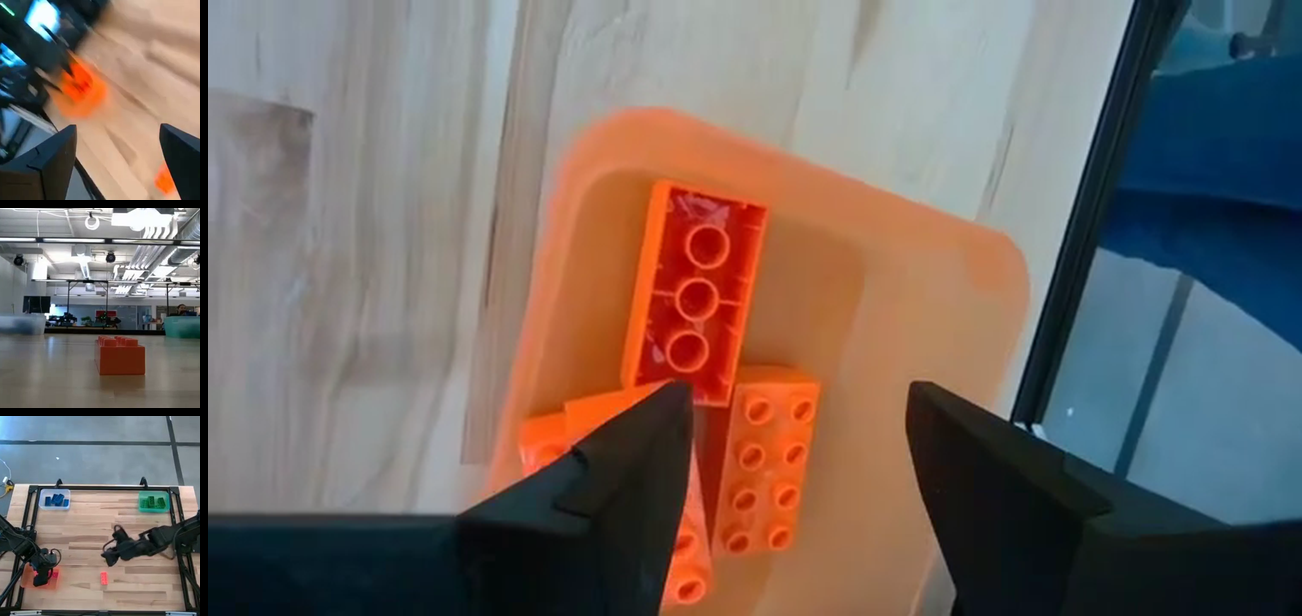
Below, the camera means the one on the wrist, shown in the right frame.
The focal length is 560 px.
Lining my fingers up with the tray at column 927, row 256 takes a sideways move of 2.3in right.
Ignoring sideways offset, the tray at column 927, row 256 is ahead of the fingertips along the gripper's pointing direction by 4.9in.
